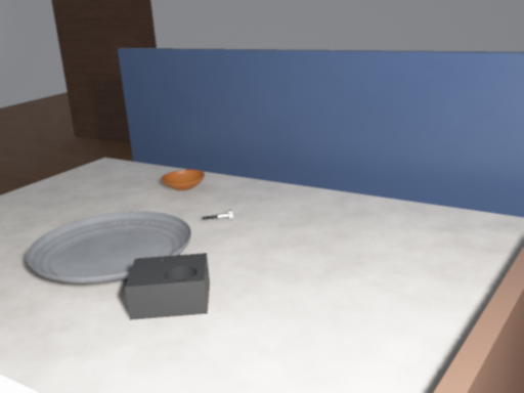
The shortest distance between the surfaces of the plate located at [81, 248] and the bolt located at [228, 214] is 49 mm.
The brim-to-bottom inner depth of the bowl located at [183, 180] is 23 mm.
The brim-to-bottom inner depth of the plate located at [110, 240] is 23 mm.
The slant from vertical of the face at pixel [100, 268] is 90 degrees.
